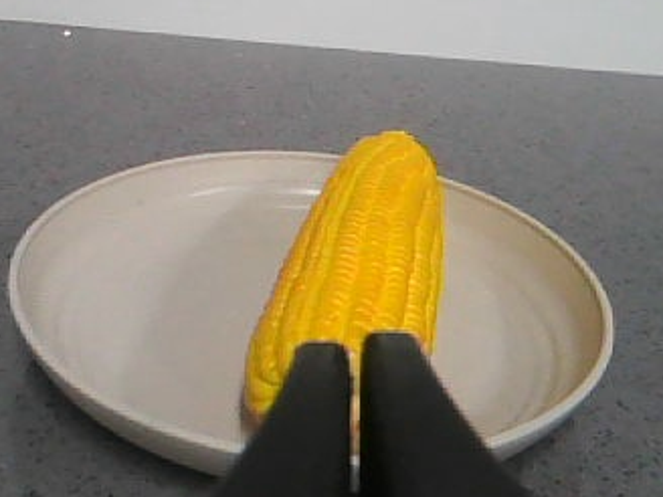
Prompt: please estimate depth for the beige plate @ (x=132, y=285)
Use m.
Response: about 0.363 m

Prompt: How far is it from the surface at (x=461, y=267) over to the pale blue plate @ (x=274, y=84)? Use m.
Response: I don't see the pale blue plate anywhere in the frame.

